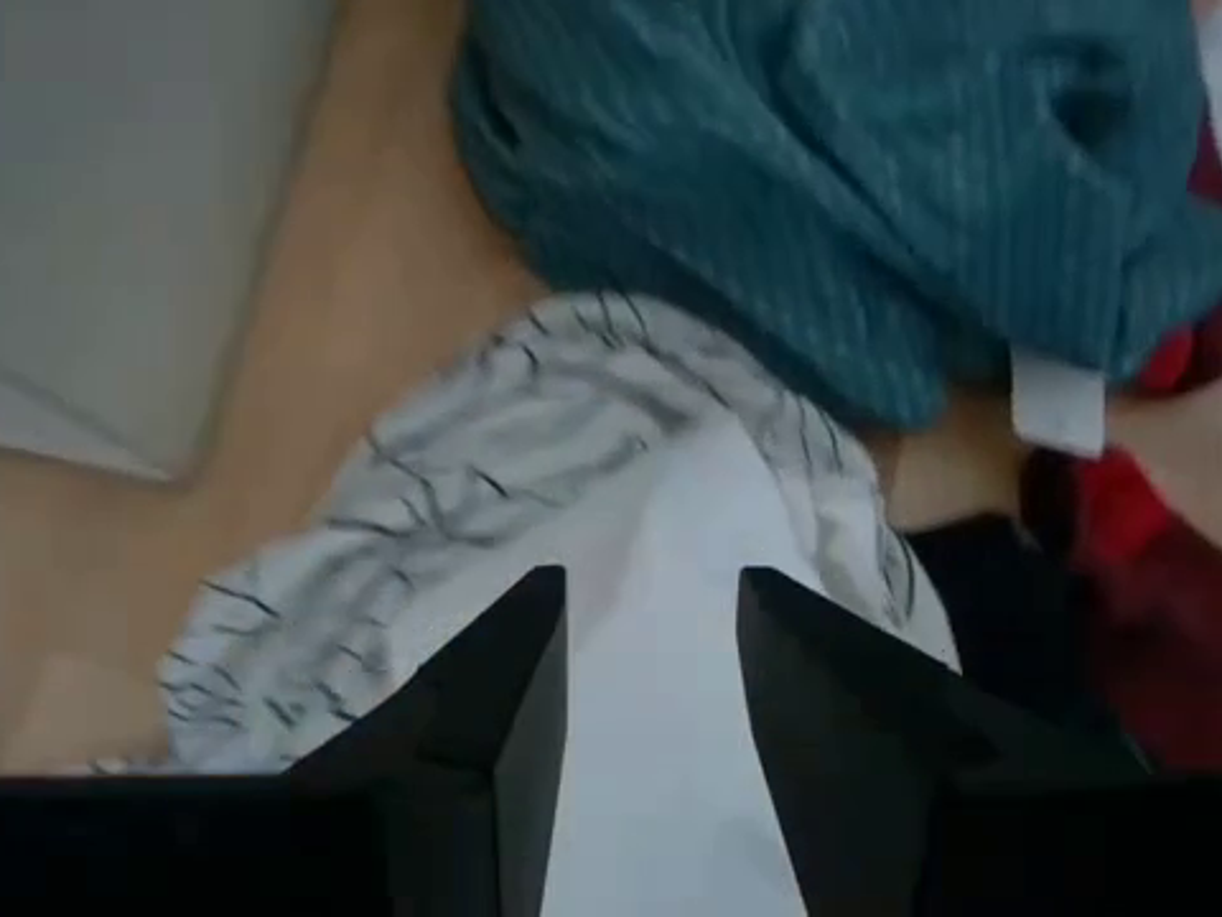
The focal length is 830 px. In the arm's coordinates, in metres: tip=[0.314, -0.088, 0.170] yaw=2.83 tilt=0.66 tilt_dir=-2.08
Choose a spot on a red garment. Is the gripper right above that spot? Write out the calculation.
Red garment: pixel (1213, 653)
Going straight down, the gripper lands at: (537, 675)
Error right in the picture ≈ 0.208 m
Error up in the picture ≈ 0.004 m
Picture right, in the arm's axes = (cos(yaw), sin(yaw)) = (cos(2.83), sin(2.83)) = (-0.952, 0.307)
Picture up, in the arm's axes = (-sin(yaw), cos(yaw)) = (-0.307, -0.952)
Move = error right × picture right + error up × picture up = 0.208 × (-0.952, 0.307) + 0.004 × (-0.307, -0.952) = (-0.199, 0.060) m
New position = tip + move = (0.314, -0.088) + (-0.199, 0.060) = (0.115, -0.028) m
Length of the move = √((-0.199)² + 0.060²) = 0.208 m
Lined up (within 0.02 m)? 0.208 ≥ 0.02, so no
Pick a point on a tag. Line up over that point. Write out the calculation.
Tag: pixel (1060, 393)
Going straight down, the gripper lands at: (537, 675)
Error right in the picture ≈ 0.181 m
Error up in the picture ≈ 0.095 m
Picture right, in the arm's axes = (cos(yaw), sin(yaw)) = (cos(2.83), sin(2.83)) = (-0.952, 0.307)
Picture up, in the arm's axes = (-sin(yaw), cos(yaw)) = (-0.307, -0.952)
Move = error right × picture right + error up × picture up = 0.181 × (-0.952, 0.307) + 0.095 × (-0.307, -0.952) = (-0.201, -0.035) m
New position = tip + move = (0.314, -0.088) + (-0.201, -0.035) = (0.113, -0.123) m
Length of the move = √((-0.201)² + (-0.035)²) = 0.204 m
Lined up to begin with (within 0.02 m)? 0.204 ≥ 0.02, so no
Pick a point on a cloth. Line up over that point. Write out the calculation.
Cloth: pixel (877, 174)
Going straight down, the gripper lands at: (537, 675)
Error right in the picture ≈ 0.082 m
Error up in the picture ≈ 0.128 m
Picture right, in the arm's axes = (cos(yaw), sin(yaw)) = (cos(2.83), sin(2.83)) = (-0.952, 0.307)
Picture up, in the arm's axes = (-sin(yaw), cos(yaw)) = (-0.307, -0.952)
Move = error right × picture right + error up × picture up = 0.082 × (-0.952, 0.307) + 0.128 × (-0.307, -0.952) = (-0.117, -0.097) m
New position = tip + move = (0.314, -0.088) + (-0.117, -0.097) = (0.197, -0.185) m
Length of the move = √((-0.117)² + (-0.097)²) = 0.152 m
Lined up to begin with (within 0.02 m)? 0.152 ≥ 0.02, so no
